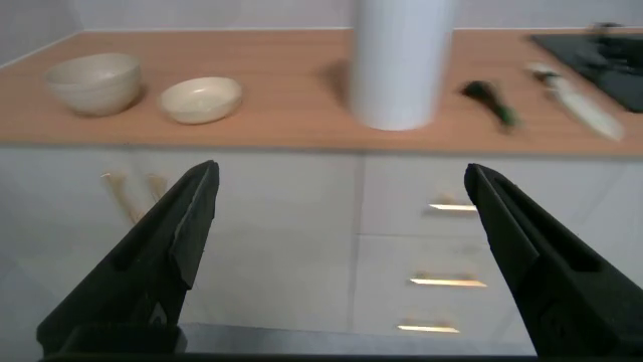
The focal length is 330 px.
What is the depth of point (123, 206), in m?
0.655
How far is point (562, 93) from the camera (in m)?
0.575
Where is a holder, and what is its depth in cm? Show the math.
Position in the image: (400, 63)
Endpoints: (351, 61), (444, 66)
Apparent span = √((444 − 351)² + (66 − 61)²) = 93 px
True span ≈ 13.1 cm
Depth = focal length × true span ÷ apparent span = 330 × 13.1 ÷ 93 = 46.5 cm
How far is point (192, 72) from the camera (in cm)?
69.2
